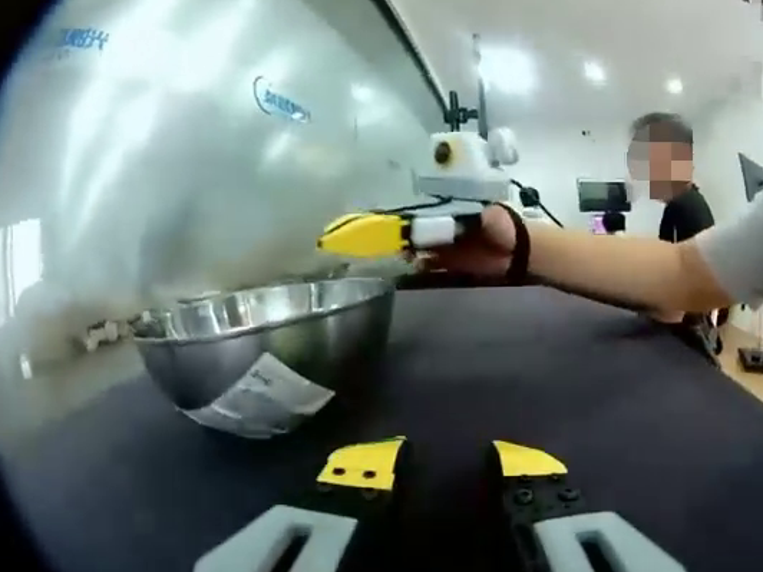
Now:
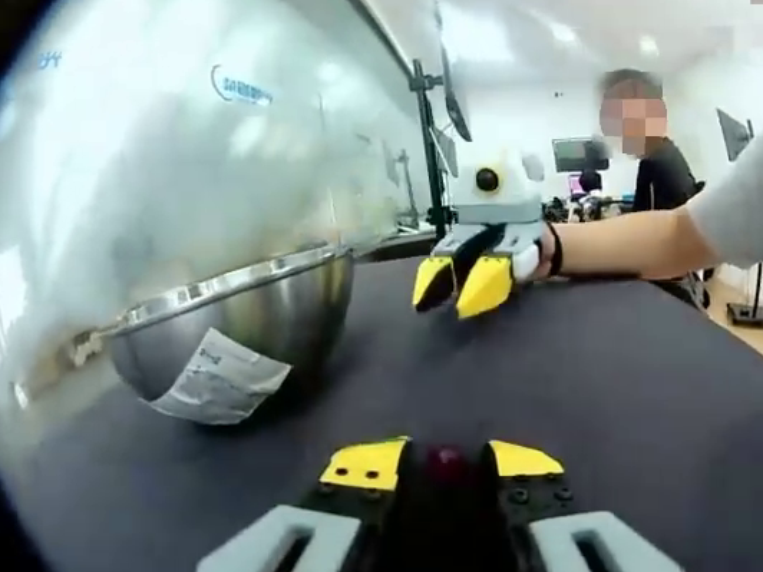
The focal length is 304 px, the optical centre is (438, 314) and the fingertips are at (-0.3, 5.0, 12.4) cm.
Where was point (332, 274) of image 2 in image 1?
[376, 311]
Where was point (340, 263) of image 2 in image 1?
[384, 300]
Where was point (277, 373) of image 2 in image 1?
[321, 397]
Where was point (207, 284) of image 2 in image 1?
[240, 297]
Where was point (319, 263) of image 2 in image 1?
[365, 301]
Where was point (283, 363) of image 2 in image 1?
[326, 389]
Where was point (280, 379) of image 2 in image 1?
[322, 403]
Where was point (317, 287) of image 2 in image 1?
[362, 322]
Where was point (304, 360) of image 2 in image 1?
[344, 387]
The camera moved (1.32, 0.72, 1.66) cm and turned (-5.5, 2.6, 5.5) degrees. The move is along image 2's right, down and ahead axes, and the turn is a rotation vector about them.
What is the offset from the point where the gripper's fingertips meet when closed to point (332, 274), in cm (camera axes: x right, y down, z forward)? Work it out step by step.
Same point in image 1: (376, 311)
Lens distortion: too large to triangulate
Depth by eye ~ 15.5 cm
Right of the camera ~ -5.7 cm
Down from the camera ~ -2.2 cm
From the fingertips = (right, down, depth) - fingertips = (-5.7, -2.2, 15.5) - (-0.3, 5.0, 12.4) = (-5.4, -7.2, 3.1) cm
Between the fingers? no
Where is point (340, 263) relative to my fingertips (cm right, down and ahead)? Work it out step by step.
Same point in image 1: (384, 300)
Lens distortion: too large to triangulate
Depth by eye ~ 16.3 cm
Right of the camera ~ -5.5 cm
Down from the camera ~ -2.9 cm
From the fingertips = (right, down, depth) - fingertips = (-5.5, -2.9, 16.3) - (-0.3, 5.0, 12.4) = (-5.2, -7.9, 3.9) cm
Between the fingers? no
